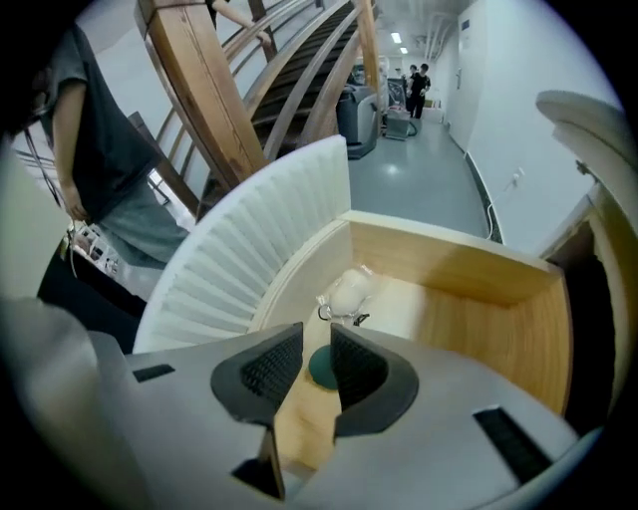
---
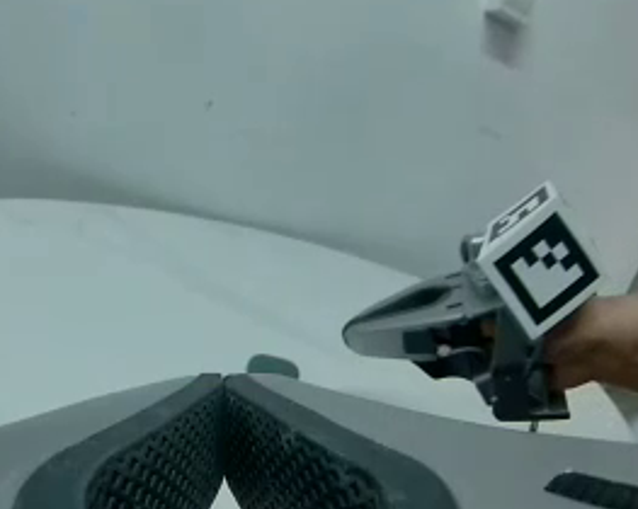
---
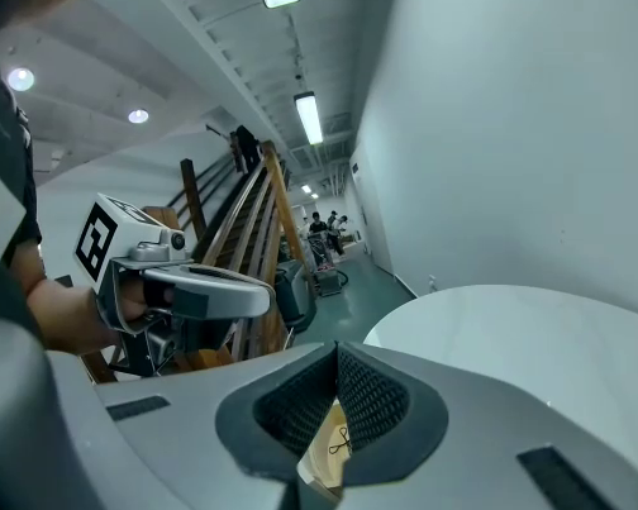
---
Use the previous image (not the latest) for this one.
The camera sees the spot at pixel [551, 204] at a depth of 8.9 inches.
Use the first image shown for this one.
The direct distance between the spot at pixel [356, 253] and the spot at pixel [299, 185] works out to 4.4 inches.
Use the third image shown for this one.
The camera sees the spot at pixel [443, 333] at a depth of 14.7 inches.
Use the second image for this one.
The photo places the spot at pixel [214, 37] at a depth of 21.0 inches.
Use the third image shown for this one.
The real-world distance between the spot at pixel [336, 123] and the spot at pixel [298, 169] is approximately 56.4 inches.
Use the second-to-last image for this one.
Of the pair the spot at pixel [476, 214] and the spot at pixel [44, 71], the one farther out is the spot at pixel [476, 214].
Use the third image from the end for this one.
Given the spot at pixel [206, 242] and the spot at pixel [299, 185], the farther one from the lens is the spot at pixel [299, 185].
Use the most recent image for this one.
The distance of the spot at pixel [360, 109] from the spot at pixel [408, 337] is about 95.8 inches.
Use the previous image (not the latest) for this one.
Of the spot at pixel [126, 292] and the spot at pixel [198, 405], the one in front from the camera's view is the spot at pixel [198, 405].
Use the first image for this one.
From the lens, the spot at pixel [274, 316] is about 5.2 inches away.
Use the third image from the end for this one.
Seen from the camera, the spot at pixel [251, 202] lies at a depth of 3.5 inches.
